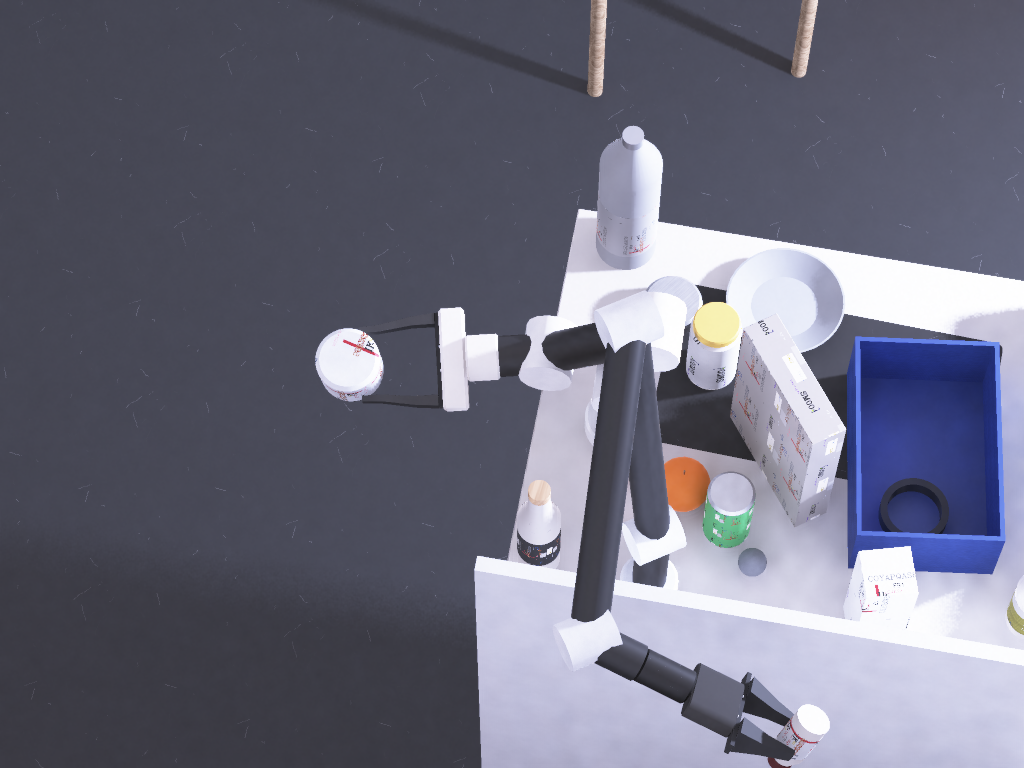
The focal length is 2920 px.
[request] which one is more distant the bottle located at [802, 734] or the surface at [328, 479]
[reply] the surface at [328, 479]
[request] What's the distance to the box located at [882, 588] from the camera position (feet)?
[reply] 12.5 feet
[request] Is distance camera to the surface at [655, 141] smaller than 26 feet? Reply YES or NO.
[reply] YES
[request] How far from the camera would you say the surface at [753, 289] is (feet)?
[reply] 13.9 feet
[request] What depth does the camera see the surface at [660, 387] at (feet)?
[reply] 13.7 feet
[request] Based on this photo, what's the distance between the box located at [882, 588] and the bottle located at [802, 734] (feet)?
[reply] 1.2 feet
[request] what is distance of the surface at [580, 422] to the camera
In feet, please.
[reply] 13.6 feet
